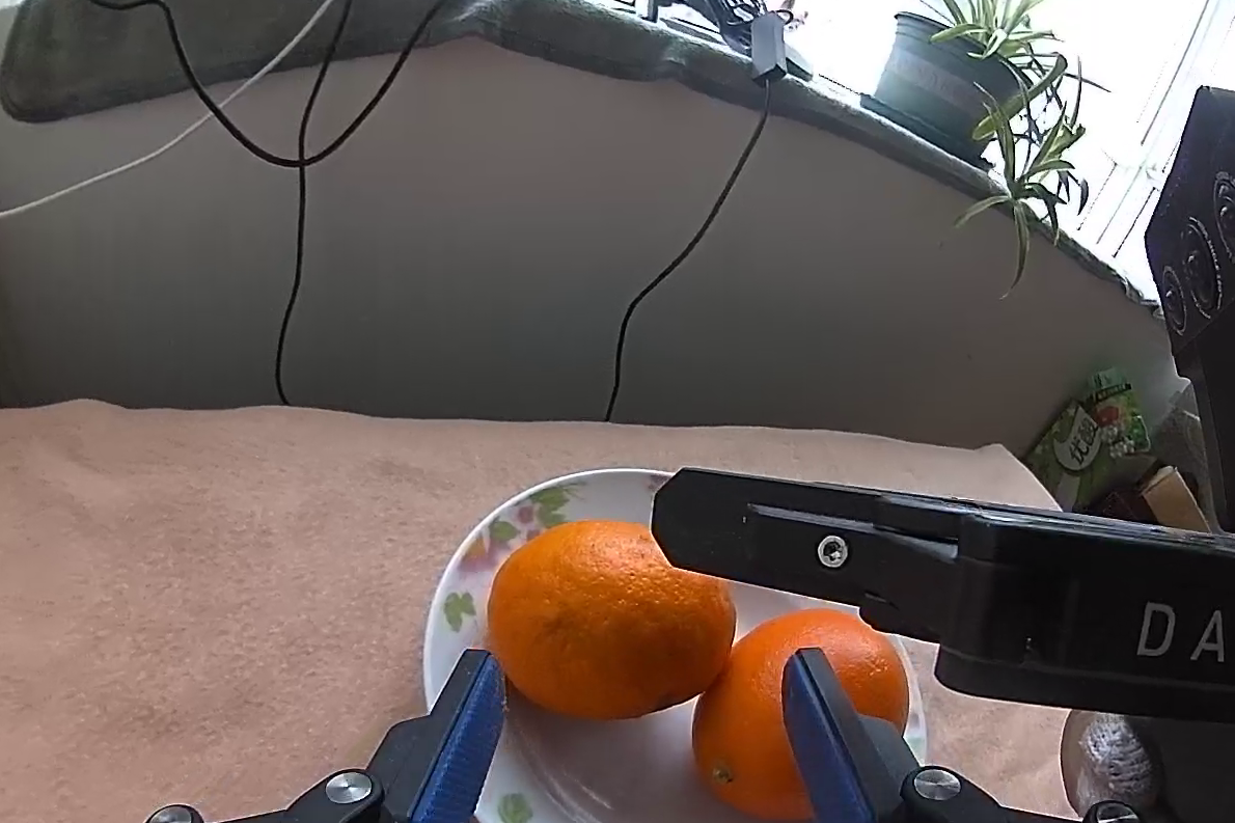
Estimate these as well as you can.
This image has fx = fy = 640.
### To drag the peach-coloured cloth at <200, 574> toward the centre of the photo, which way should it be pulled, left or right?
right

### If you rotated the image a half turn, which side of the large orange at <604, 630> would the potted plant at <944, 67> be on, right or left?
left

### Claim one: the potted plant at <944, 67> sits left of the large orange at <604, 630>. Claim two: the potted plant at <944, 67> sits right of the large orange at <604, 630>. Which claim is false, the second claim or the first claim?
the first claim

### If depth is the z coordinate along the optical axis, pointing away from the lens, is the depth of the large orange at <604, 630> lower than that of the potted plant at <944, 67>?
yes

